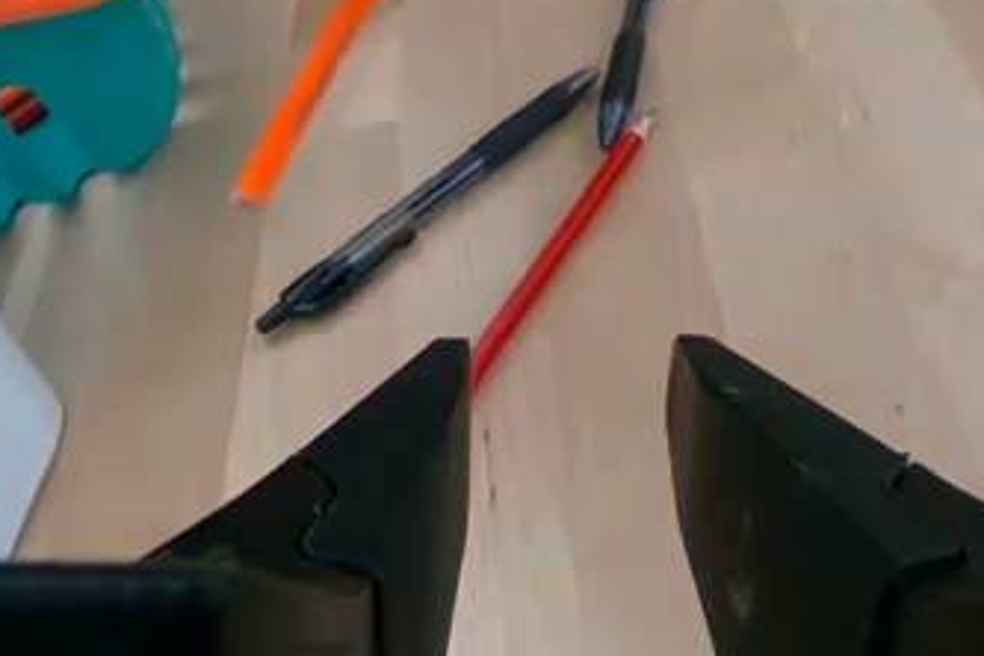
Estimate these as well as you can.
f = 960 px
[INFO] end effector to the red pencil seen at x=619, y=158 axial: 7.8 inches.
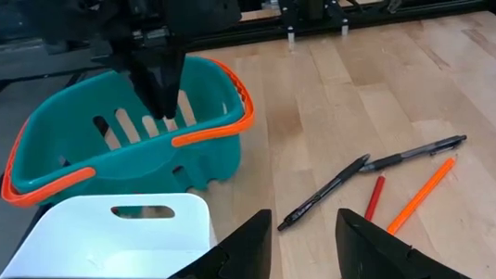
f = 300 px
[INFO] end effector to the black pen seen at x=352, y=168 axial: 8.8 inches.
